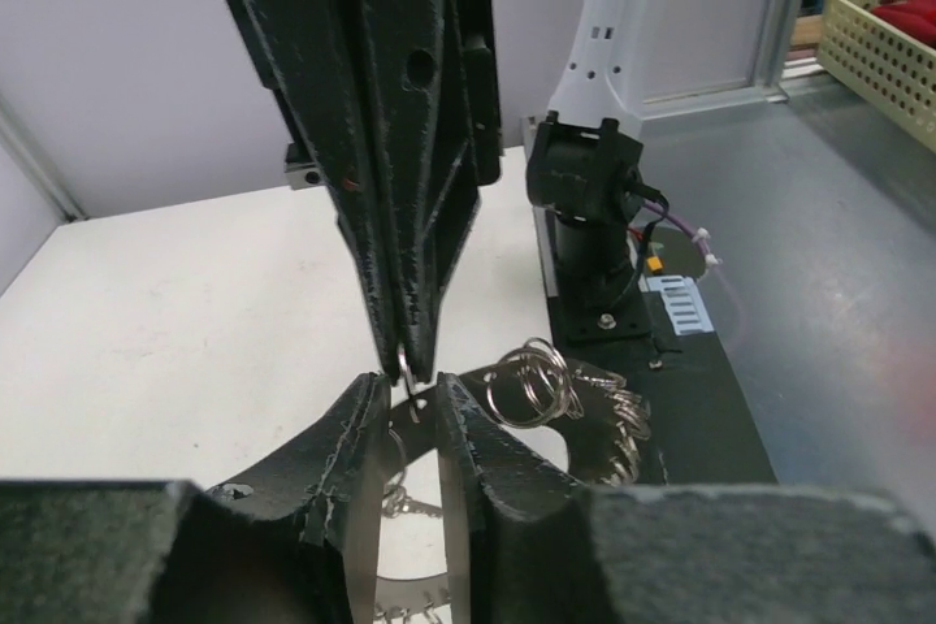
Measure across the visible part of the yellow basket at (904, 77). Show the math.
True span ≈ 7.2 cm
Edge pixels: (876, 106), (923, 44)
Apparent span = √((923 - 876)² + (106 - 44)²) = 78 px
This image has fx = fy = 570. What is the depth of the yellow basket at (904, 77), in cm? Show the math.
Distance from the camera = focal length × true span / apparent span = 570 × 7.2 / 78 = 52.6 cm
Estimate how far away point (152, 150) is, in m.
0.776
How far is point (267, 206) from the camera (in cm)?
70.9
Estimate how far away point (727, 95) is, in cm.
66.7
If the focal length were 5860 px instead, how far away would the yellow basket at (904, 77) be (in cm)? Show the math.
Distance from the camera = focal length × true span / apparent span = 5860 × 7.2 / 78 = 540.9 cm
